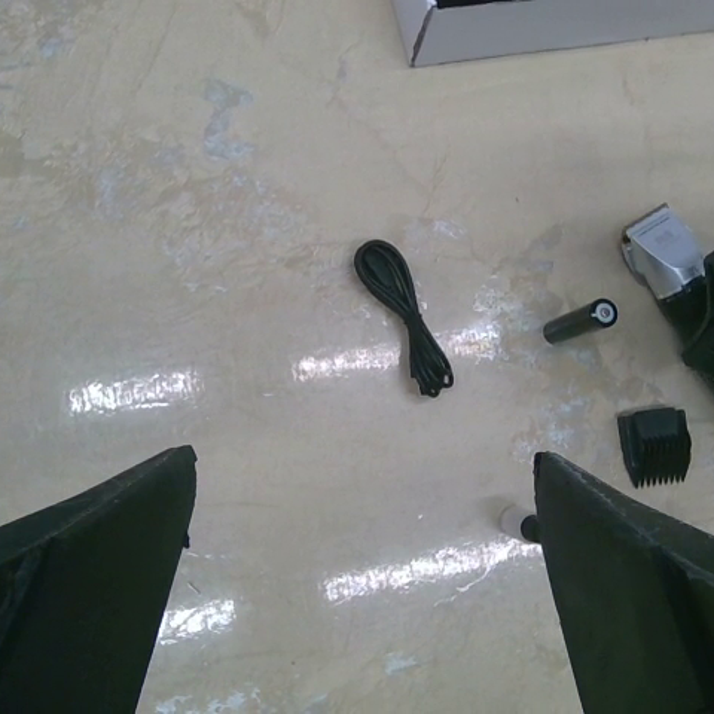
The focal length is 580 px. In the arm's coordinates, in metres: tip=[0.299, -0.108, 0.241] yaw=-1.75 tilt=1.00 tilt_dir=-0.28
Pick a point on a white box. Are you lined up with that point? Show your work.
White box: pixel (442, 33)
Spot straight below the gripper: (319, 451)
Gap right in the picture ≈ 0.074 m
Gap up in the picture ≈ 0.277 m
Picture right, in the arm's axes = (cos(yaw), sin(yaw)) = (cos(-1.75), sin(-1.75)) = (-0.178, -0.984)
Picture up, in the arm's axes = (-sin(yaw), cos(yaw)) = (0.984, -0.178)
Move = gap right × picture right + gap up × picture up = 0.074 × (-0.178, -0.984) + 0.277 × (0.984, -0.178) = (0.259, -0.122) m
Target = tip + move = (0.299, -0.108) + (0.259, -0.122) = (0.558, -0.230) m
Distance to move = √(0.259² + (-0.122)²) = 0.286 m
Lined up (within 0.02 m)? 0.286 ≥ 0.02, so no
